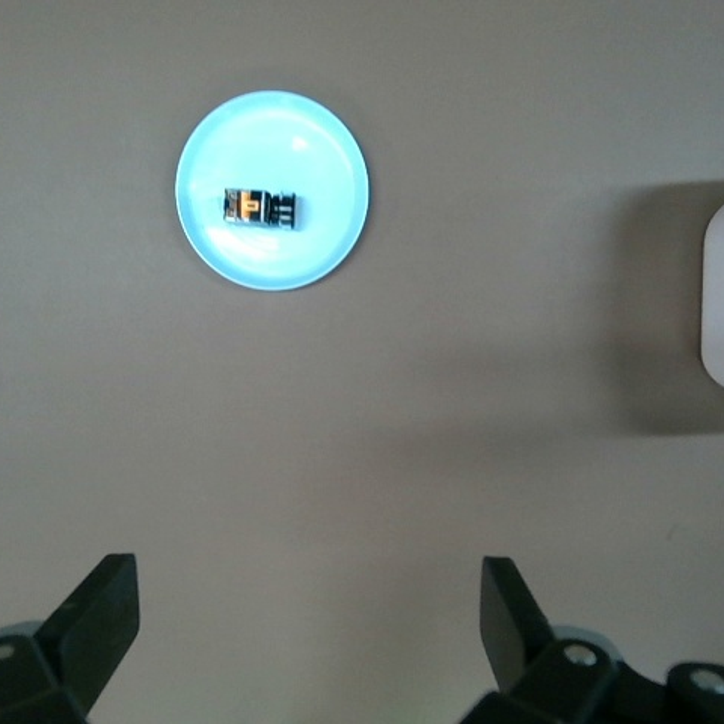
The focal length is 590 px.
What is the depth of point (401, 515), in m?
0.623
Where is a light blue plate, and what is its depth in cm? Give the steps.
Position in the image: (275, 142)
Edge pixels: (202, 121), (341, 260)
Size in pixels = √((341 - 202)² + (260 - 121)²) = 197 px
True size ≈ 18.7 cm
Depth = focal length × true size / size in pixels = 590 × 18.7 / 197 = 56.0 cm
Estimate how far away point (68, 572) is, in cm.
62.7
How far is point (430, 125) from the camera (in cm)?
57.4
